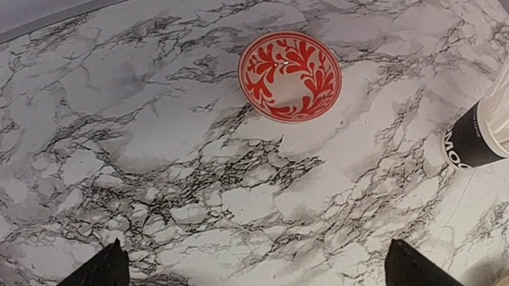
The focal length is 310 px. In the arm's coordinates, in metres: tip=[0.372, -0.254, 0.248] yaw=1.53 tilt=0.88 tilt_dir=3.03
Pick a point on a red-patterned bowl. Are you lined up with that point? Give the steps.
Red-patterned bowl: at (289, 72)
Where the gripper would land if it went straight down: (238, 248)
Offset right in the picture ≈ 0.063 m
Offset up in the picture ≈ 0.207 m
Picture right, in the arm's axes = (cos(yaw), sin(yaw)) = (cos(1.53), sin(1.53)) = (0.041, 0.999)
Picture up, in the arm's axes = (-sin(yaw), cos(yaw)) = (-0.999, 0.041)
Move = offset right · picture right + offset up · picture up = 0.063 · (0.041, 0.999) + 0.207 · (-0.999, 0.041) = (-0.204, 0.071) m
New position = tip + move = (0.372, -0.254) + (-0.204, 0.071) = (0.168, -0.183) m
Distance to move = √((-0.204)² + 0.071²) = 0.216 m
Lined up (within 0.02 m)? 0.216 ≥ 0.02, so no
